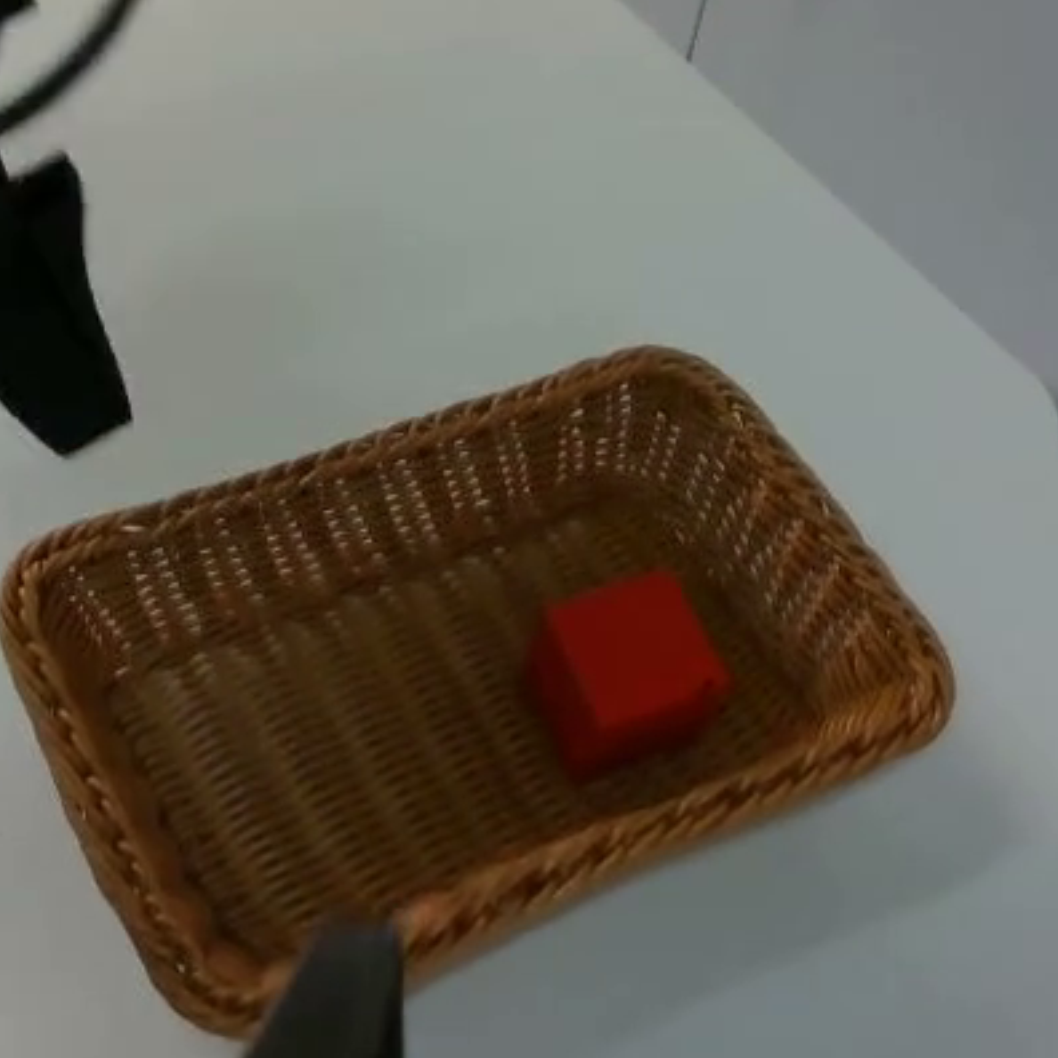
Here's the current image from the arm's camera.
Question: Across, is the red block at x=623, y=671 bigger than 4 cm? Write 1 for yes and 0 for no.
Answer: 1

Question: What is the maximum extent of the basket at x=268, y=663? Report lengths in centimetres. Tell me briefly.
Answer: Probably 29.8 cm.

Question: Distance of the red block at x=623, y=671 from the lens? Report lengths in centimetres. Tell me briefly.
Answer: Its depth is about 55.0 cm.

